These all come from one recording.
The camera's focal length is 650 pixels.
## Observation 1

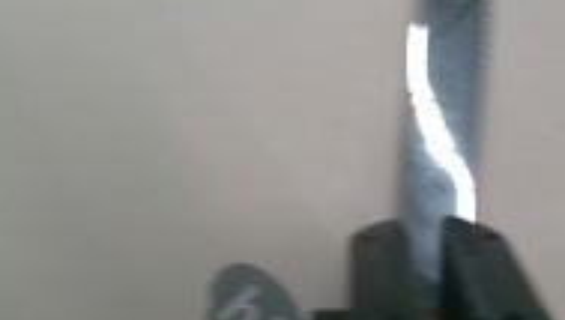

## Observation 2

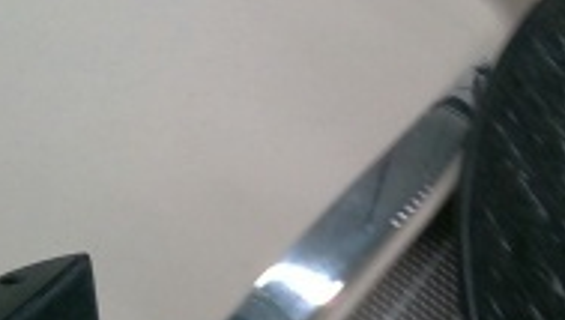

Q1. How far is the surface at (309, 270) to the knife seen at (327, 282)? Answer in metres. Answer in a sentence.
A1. Going straight from the surface at (309, 270) to the knife seen at (327, 282) covers 0.005 m.

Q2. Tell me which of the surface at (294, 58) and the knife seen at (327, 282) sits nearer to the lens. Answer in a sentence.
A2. Between the knife seen at (327, 282) and the surface at (294, 58), the nearer to the camera turns out to be the knife seen at (327, 282).

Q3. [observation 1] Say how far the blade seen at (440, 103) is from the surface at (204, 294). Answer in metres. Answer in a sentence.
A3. Measured point to point, the blade seen at (440, 103) and the surface at (204, 294) are 0.065 m apart.

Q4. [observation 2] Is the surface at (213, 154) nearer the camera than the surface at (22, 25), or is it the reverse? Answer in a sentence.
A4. Comparing the surface at (213, 154) and the surface at (22, 25), the smaller distance from the camera belongs to the surface at (213, 154).

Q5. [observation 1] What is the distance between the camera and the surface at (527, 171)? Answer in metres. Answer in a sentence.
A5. The distance between the lens and the surface at (527, 171) is 0.132 m.

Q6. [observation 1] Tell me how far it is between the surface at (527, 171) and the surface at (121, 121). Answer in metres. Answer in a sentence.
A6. The distance from the surface at (527, 171) to the surface at (121, 121) is 0.091 m.

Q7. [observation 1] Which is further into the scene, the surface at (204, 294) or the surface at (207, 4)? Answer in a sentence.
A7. Of the pair the surface at (204, 294) and the surface at (207, 4), the one farther out is the surface at (207, 4).

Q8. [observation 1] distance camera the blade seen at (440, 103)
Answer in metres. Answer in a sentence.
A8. Relative to the camera, the blade seen at (440, 103) sits at a depth of 0.141 m.

